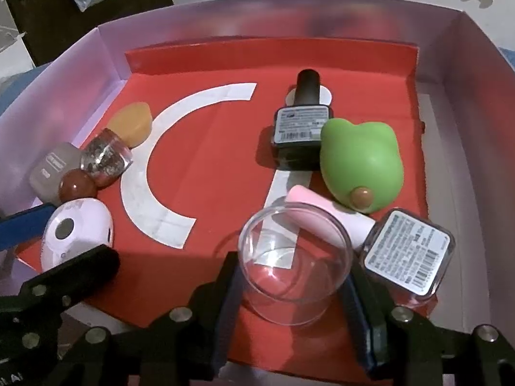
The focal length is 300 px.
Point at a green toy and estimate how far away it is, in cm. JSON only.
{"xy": [362, 170], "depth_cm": 11.8}
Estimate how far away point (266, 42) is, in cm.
20.5
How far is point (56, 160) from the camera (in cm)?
16.4
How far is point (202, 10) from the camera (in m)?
0.192
